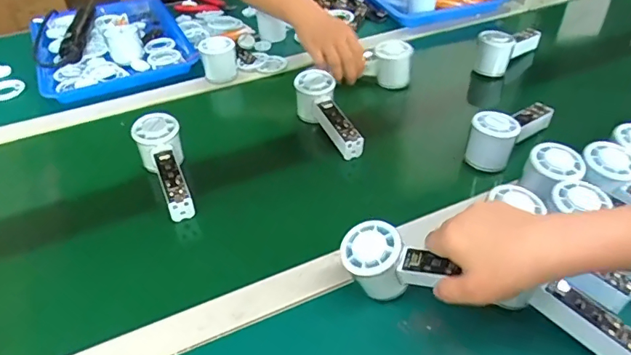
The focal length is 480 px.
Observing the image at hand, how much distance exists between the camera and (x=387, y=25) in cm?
92.8

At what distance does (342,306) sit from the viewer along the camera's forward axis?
47.1 centimetres

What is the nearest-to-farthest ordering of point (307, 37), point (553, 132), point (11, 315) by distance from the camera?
point (11, 315) → point (307, 37) → point (553, 132)

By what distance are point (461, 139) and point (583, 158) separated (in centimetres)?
32.3

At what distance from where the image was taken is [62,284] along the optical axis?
0.538m

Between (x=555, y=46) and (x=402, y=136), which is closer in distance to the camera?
(x=402, y=136)

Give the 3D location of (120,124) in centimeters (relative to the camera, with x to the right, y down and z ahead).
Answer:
(-28.9, -7.9, 71.8)

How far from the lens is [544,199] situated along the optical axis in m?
0.494

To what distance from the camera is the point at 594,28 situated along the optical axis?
4.374 feet

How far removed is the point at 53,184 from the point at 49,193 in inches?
0.55

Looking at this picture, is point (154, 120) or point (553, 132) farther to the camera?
point (553, 132)

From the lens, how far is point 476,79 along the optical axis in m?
0.818

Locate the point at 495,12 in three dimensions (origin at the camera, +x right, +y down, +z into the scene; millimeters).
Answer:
(377, -346, 1014)

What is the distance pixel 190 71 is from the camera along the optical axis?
2.654 feet

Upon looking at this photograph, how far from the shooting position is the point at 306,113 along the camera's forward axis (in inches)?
27.57

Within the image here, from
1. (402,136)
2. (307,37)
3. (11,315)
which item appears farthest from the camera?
(402,136)

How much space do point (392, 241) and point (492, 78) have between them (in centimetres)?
49.2

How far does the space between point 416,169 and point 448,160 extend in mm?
57

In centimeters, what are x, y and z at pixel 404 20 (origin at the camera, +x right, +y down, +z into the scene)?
(16.5, -29.1, 90.0)

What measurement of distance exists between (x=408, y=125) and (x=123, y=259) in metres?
0.517

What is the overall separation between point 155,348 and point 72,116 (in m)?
0.453

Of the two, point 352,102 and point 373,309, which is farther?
point 352,102

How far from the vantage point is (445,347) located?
0.452 meters
